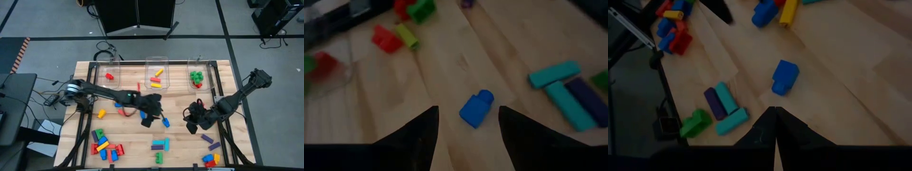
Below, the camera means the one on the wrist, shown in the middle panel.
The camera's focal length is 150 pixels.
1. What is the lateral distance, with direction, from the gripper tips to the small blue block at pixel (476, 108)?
Right by 0.018m.
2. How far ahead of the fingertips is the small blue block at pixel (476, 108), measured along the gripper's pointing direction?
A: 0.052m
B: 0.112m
B
